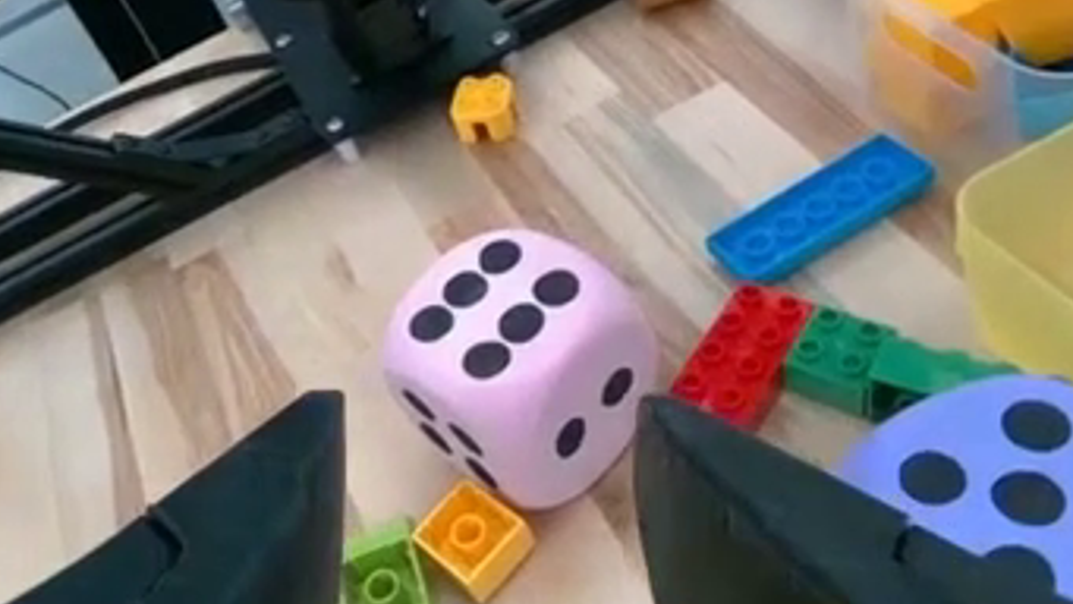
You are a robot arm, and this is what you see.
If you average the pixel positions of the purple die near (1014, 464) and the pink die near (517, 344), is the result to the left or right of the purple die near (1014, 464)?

Left.

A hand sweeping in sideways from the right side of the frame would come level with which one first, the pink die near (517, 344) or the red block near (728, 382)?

The red block.

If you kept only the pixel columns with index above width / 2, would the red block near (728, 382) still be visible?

Yes.

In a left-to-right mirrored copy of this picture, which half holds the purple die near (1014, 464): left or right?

Left.

